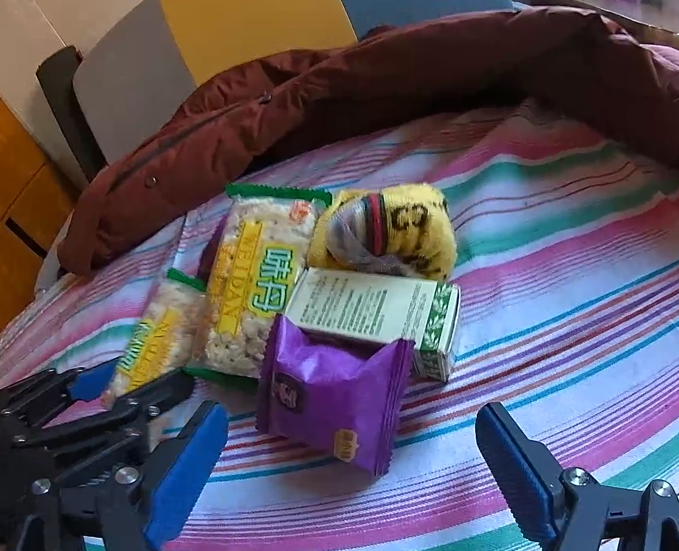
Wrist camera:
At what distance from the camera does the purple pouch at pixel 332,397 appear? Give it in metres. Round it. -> 0.11 m
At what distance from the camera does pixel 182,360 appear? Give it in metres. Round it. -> 0.16 m
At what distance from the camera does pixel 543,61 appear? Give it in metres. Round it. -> 0.17 m
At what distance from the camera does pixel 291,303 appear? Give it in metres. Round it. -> 0.15 m
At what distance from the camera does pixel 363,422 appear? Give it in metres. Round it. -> 0.11 m
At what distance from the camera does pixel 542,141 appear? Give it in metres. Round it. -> 0.20 m
